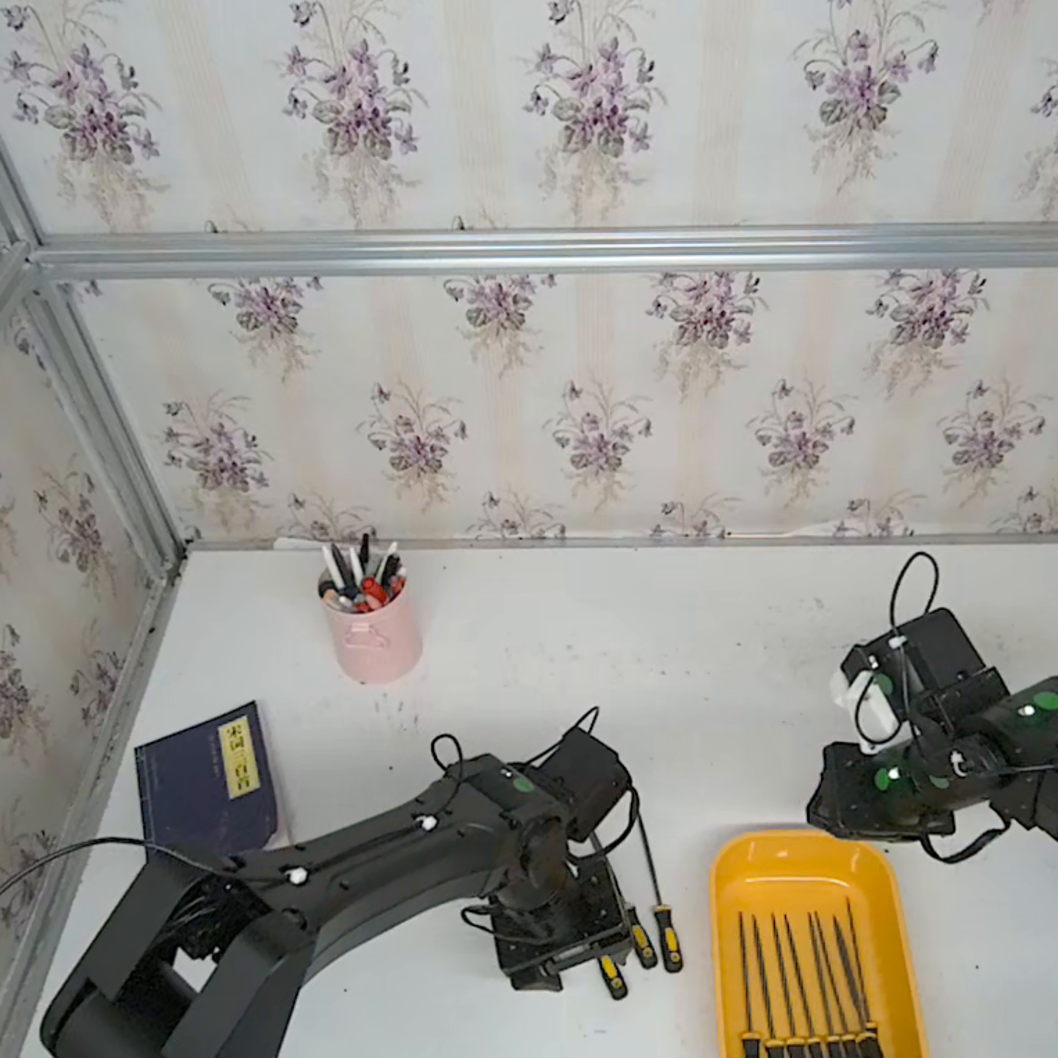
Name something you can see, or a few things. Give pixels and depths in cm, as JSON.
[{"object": "pink pen cup", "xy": [382, 644], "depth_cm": 103.8}, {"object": "pens in cup", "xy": [357, 581], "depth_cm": 106.1}]
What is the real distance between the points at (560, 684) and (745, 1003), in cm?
39.5
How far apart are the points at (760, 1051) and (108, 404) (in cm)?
92.0
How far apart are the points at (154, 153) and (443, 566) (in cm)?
51.0
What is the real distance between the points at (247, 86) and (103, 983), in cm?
75.6
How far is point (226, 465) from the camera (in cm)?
118.3
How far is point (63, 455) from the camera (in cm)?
107.2
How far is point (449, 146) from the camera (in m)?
0.91
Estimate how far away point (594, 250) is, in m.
0.97
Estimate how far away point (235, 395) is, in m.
1.11
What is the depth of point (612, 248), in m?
0.96
